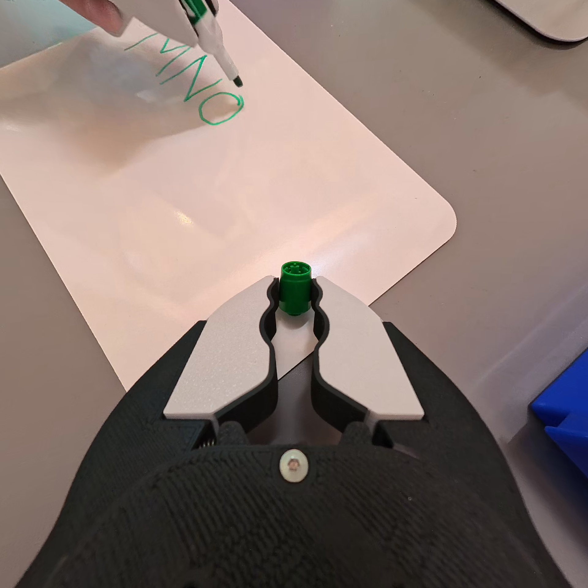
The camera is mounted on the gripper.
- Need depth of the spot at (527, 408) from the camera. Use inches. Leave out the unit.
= 5.4
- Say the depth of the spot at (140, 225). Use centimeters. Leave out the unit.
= 16.2
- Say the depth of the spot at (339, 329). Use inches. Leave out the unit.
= 3.6
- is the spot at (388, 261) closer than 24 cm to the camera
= yep
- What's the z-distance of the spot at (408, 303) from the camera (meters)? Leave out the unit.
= 0.153
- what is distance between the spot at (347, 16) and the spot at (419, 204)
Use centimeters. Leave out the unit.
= 20.2
